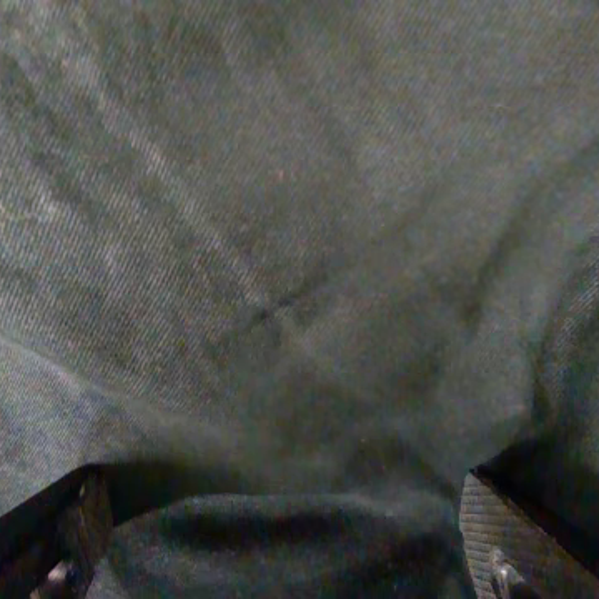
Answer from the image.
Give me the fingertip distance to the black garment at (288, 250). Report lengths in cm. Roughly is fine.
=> 4
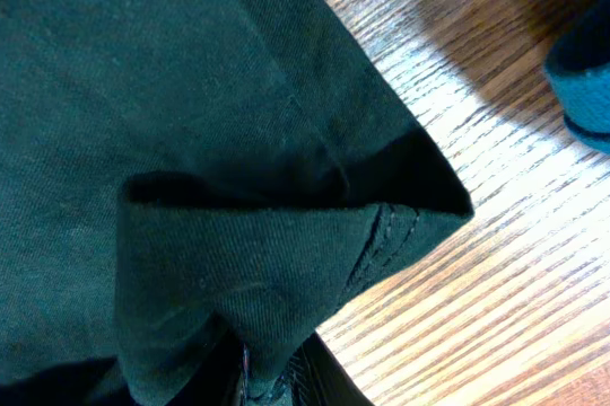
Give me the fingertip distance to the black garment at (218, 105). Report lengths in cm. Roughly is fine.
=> 6
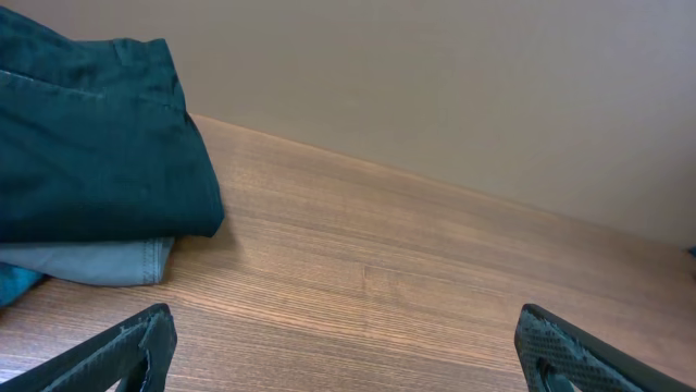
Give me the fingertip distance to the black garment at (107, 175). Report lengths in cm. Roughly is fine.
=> 24
